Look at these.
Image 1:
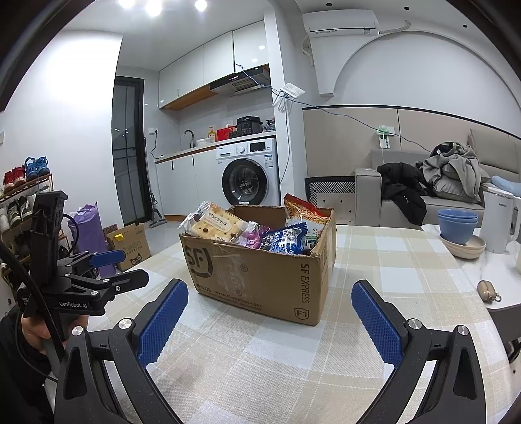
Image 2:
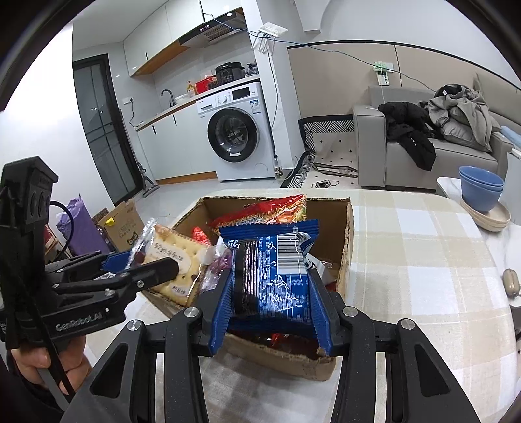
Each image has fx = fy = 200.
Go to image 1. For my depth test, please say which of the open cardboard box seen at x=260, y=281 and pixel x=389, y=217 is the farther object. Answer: The farther one is pixel x=389, y=217.
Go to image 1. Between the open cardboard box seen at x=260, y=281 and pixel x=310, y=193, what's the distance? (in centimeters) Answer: 200.7 cm or so.
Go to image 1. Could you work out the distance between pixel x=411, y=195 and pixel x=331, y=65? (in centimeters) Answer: It comes to 178.3 cm.
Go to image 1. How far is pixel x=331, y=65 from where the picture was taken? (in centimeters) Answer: 169.8 cm from the camera.
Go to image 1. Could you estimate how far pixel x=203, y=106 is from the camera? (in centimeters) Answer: 227.5 cm or so.
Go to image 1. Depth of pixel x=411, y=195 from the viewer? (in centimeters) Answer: I'd estimate 111.3 cm.
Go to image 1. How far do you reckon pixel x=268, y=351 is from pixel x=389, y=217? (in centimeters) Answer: They're about 133.3 cm apart.
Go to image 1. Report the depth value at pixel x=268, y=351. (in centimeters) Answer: It's about 18.7 cm away.
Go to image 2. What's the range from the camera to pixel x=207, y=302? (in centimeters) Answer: I'd say 8.1 cm.
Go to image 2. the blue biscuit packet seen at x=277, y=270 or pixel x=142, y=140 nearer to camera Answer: That's the blue biscuit packet seen at x=277, y=270.
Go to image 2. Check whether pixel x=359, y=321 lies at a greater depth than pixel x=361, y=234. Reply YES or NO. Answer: NO.
